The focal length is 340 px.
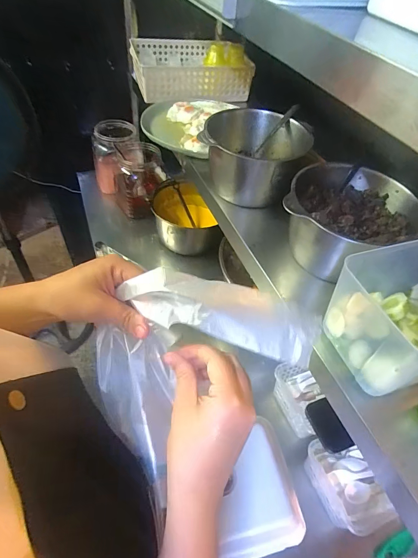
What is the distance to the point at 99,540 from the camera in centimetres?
26.1

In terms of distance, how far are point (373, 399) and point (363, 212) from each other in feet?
0.830

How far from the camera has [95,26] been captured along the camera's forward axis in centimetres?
85.2

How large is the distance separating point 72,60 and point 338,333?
39.85 inches

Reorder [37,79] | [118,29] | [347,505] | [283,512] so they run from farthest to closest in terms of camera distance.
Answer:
[37,79] > [118,29] > [347,505] > [283,512]

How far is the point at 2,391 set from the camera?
9.89 inches

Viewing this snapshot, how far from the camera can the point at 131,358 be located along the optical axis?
315mm

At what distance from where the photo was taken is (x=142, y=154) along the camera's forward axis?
966mm

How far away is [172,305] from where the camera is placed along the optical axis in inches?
11.85

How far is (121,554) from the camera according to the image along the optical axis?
0.268 m

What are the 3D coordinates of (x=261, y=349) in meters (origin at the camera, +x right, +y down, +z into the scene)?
(0.043, 0.058, 0.277)

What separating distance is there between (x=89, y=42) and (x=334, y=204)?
0.828m

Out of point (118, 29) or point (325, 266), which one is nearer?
point (325, 266)

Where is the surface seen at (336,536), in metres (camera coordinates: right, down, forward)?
(0.205, 0.413, 0.539)

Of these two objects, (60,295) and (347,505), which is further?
(347,505)

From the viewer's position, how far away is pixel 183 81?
774mm

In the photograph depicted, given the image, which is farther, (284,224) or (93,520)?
(284,224)

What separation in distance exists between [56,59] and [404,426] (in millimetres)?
1152

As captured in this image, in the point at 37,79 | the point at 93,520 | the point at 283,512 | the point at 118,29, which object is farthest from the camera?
the point at 37,79

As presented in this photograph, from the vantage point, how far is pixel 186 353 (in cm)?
30.1

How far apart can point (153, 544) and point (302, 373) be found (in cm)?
44.8

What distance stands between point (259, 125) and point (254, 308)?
43.9 centimetres

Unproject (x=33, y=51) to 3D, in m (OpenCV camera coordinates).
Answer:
(-0.481, -0.625, 0.921)
